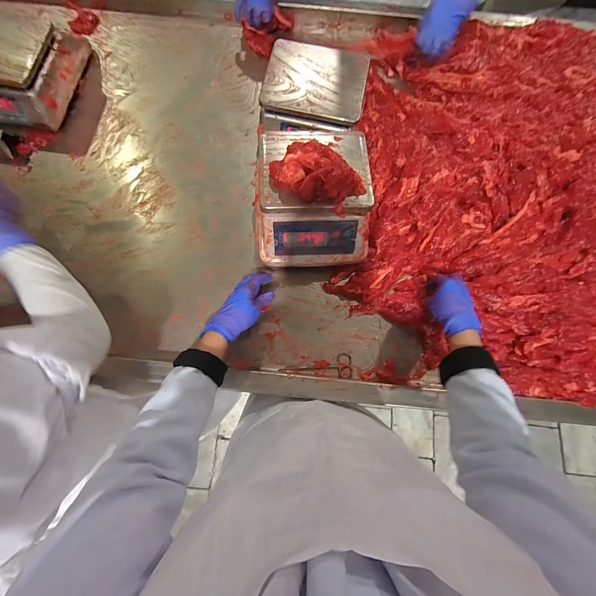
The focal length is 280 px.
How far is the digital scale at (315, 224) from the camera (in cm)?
55.8
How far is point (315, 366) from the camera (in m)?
0.56
